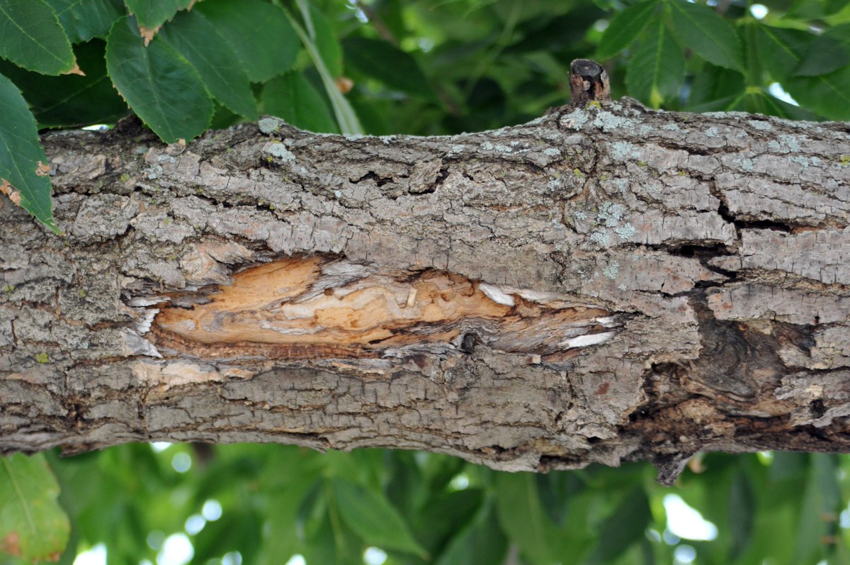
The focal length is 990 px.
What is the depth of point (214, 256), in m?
0.378
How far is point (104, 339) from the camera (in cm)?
38.1
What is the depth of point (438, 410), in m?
0.383
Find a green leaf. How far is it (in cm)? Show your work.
Position in the image: (157, 84)
Edge pixels: (111, 30), (200, 134)
Size in the image = √((200 − 111)² + (134 − 30)²) = 137 px
True size ≈ 5.5 cm
Depth = focal length × true size / size in the image = 990 × 5.5 / 137 = 39.7 cm
